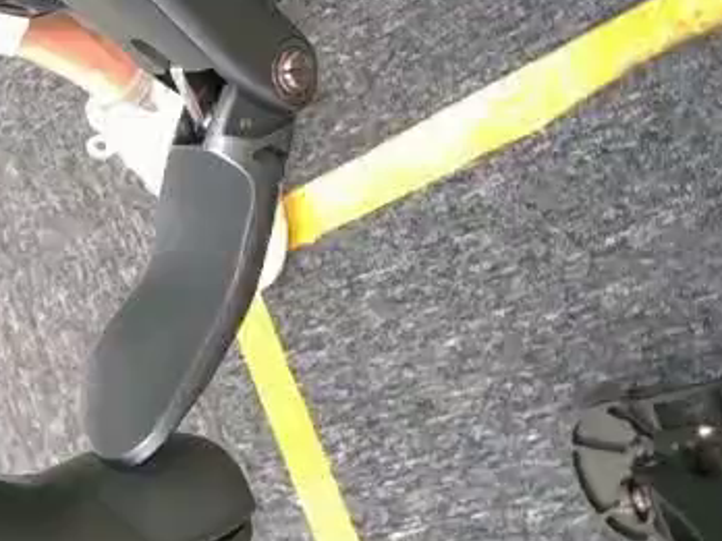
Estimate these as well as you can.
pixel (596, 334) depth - 61.5 cm
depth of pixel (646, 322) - 59.9 cm
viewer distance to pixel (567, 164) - 61.0 cm
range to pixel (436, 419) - 67.8 cm
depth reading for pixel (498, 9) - 61.8 cm
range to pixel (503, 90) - 62.3 cm
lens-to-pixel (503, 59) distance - 62.0 cm
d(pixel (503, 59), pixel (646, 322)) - 19.4 cm
